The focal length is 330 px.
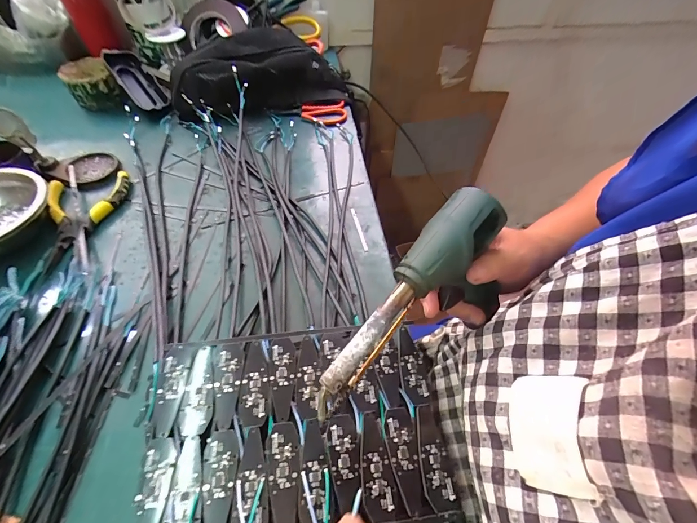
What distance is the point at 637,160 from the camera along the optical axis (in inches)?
8.97

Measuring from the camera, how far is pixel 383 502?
222mm

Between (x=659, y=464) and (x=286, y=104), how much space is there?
0.561 metres

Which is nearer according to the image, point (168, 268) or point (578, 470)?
point (578, 470)

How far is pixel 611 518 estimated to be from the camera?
0.143 m

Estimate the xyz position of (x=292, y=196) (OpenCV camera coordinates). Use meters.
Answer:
(-0.072, -0.083, 0.418)

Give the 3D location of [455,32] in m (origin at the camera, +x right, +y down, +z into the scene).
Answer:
(0.218, -0.465, 0.664)

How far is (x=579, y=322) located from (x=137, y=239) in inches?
16.78

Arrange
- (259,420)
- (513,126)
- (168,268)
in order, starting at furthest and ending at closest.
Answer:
(513,126) → (168,268) → (259,420)

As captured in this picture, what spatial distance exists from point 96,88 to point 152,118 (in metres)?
0.096

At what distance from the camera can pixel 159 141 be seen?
47.5 centimetres

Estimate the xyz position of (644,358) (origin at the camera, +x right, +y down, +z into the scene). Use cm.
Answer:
(13.7, 4.5, 15.1)

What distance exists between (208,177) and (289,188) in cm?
11.6

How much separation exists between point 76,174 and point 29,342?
0.780ft

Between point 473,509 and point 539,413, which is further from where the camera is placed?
point 473,509

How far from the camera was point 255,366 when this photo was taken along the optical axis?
0.273 metres

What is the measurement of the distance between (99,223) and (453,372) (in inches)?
16.79

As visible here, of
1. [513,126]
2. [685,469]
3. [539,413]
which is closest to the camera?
[685,469]

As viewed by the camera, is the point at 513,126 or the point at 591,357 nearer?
the point at 591,357

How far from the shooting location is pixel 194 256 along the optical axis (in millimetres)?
369

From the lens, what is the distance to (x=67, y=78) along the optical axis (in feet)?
1.631

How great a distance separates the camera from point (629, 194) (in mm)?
223

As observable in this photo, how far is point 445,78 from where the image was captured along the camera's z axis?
2.223 ft
